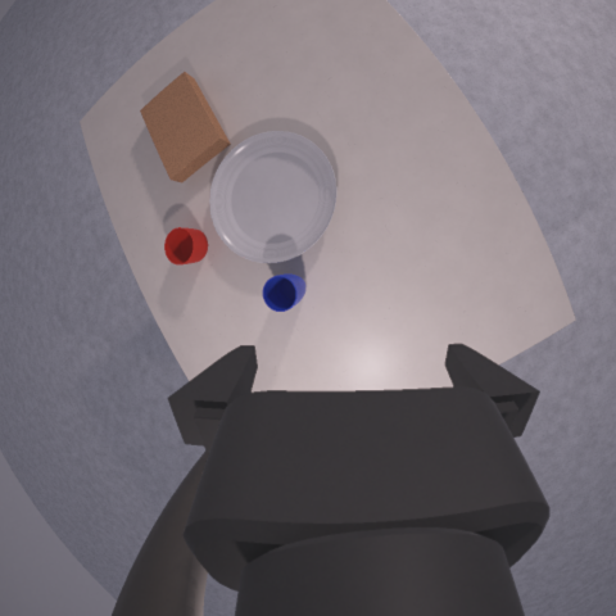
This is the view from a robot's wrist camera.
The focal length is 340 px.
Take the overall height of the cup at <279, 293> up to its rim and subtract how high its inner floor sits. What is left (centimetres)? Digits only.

7.6

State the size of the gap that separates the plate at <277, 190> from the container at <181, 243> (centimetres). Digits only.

3.6

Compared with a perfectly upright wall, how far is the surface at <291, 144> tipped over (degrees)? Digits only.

59

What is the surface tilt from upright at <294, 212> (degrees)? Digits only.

90

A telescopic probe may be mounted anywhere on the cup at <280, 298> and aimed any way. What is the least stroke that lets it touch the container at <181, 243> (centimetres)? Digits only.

15.4

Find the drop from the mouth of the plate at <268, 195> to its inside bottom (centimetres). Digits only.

2.2

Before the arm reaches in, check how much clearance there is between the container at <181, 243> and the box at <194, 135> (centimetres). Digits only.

9.4

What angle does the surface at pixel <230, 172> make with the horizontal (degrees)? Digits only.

29

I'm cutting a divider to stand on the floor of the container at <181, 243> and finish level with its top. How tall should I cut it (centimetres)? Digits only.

4.9

